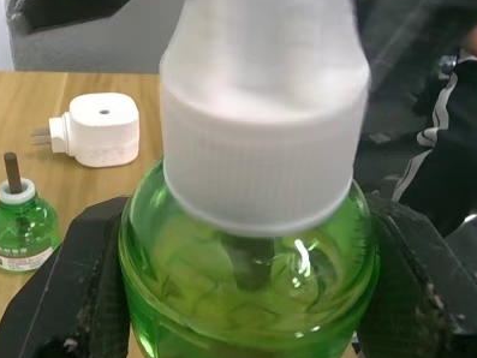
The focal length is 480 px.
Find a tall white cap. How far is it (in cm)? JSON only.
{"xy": [264, 59], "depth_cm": 5.4}
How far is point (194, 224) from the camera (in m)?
0.06
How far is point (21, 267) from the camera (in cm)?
29.3
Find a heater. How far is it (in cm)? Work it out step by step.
Position in the image: (97, 129)
Opposite edges: (87, 94), (87, 166)
Span in pixels = 166 - 94 = 72 px
True span: about 5.9 cm
Depth = focal length * true span / span in pixels = 480 * 5.9 / 72 = 39.3 cm
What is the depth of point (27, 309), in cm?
6.4
